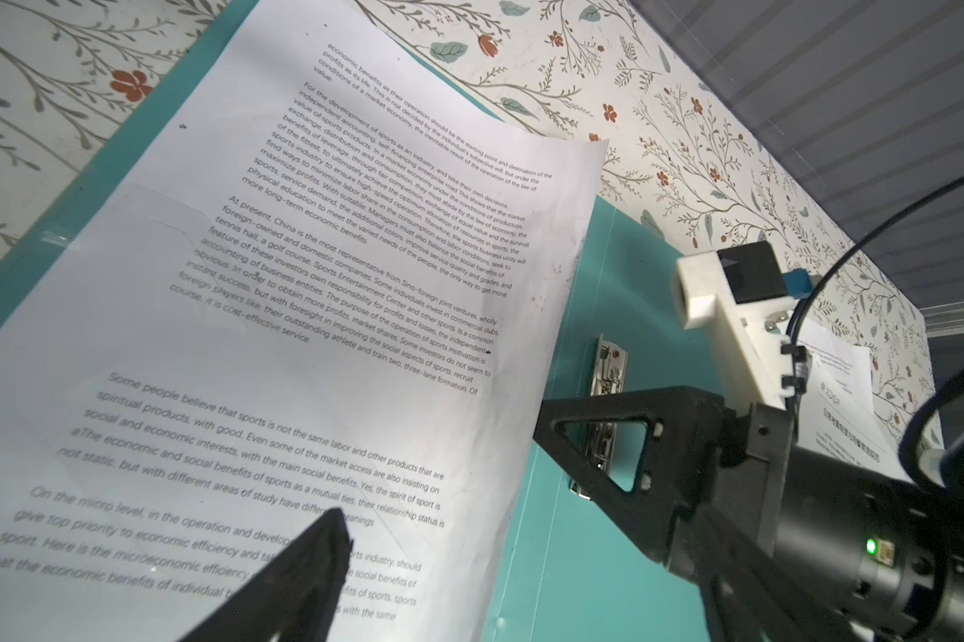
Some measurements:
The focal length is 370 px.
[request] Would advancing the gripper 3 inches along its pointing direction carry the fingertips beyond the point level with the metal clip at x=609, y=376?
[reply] No.
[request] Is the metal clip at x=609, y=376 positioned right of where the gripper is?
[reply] Yes.
